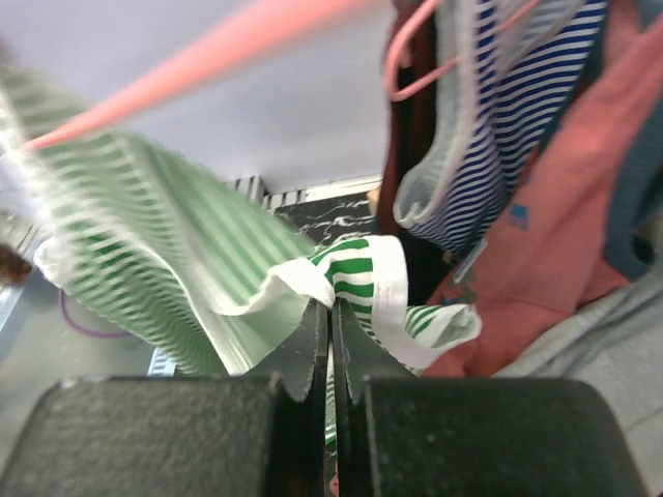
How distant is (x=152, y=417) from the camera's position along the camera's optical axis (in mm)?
32

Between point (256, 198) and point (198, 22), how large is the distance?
30.6cm

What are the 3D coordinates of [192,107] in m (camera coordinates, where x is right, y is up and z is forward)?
(-0.243, 0.247, 0.683)

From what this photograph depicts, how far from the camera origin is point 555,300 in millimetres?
317

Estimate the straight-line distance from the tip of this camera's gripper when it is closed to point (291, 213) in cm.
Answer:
58.9

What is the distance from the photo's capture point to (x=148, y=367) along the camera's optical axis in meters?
0.603

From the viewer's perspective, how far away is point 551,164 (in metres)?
0.230

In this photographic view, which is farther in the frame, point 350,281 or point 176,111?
point 176,111

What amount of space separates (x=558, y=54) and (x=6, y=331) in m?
0.925

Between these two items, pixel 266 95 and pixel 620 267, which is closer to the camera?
pixel 620 267

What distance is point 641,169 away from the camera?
0.189m

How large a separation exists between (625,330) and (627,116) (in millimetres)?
216

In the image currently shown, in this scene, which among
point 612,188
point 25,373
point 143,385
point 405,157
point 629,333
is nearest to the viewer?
point 143,385

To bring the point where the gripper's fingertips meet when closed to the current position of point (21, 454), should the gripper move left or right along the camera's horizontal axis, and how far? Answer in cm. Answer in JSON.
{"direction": "left", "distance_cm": 2.2}

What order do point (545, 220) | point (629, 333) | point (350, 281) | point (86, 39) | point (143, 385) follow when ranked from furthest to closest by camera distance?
point (86, 39) → point (629, 333) → point (545, 220) → point (350, 281) → point (143, 385)

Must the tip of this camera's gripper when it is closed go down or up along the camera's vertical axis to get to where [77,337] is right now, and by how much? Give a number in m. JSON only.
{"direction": "down", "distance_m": 0.122}

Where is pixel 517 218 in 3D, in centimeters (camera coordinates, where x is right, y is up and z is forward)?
(12.2, 2.3, 27.1)

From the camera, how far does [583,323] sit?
338mm

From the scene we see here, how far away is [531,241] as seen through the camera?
264mm

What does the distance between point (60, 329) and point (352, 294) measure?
0.739m

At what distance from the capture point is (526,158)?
0.375 m

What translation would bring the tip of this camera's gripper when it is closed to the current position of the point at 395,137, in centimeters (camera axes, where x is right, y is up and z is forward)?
(4.0, 9.3, 10.8)

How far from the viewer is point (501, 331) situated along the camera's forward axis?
1.277ft

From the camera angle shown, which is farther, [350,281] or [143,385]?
[350,281]

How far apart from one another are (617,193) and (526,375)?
208mm

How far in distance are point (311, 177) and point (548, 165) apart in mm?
611

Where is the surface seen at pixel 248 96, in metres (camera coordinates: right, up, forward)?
(-0.145, 0.259, 0.670)
